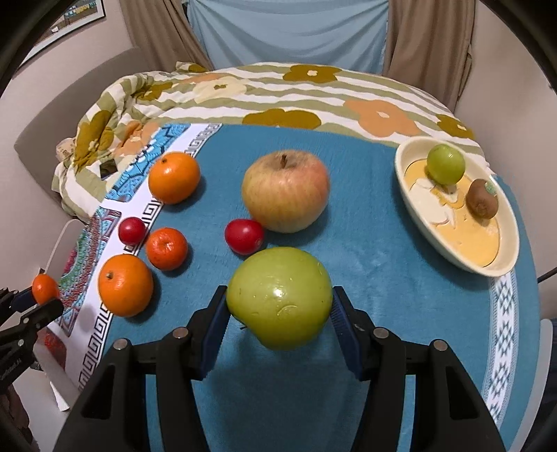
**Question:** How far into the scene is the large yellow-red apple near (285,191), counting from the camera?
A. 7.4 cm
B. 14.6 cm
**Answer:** B

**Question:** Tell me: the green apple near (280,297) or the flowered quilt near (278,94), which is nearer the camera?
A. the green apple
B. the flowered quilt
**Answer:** A

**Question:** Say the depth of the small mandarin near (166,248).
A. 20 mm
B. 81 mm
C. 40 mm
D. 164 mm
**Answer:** D

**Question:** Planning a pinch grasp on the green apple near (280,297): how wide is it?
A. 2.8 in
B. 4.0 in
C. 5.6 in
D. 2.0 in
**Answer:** D

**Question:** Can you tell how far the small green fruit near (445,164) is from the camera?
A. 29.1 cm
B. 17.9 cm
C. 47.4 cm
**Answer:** B

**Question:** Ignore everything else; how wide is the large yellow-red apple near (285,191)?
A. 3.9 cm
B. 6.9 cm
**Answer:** B

